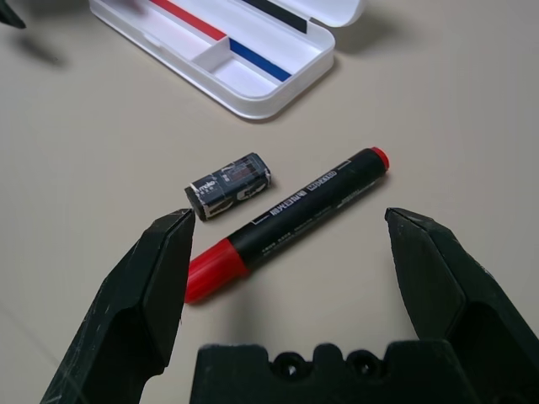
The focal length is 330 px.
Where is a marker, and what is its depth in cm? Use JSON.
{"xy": [251, 244], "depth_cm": 14.8}
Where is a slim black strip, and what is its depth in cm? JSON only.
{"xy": [296, 24], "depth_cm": 23.0}
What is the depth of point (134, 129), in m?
0.199
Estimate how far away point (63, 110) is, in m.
0.211
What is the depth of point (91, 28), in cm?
25.2
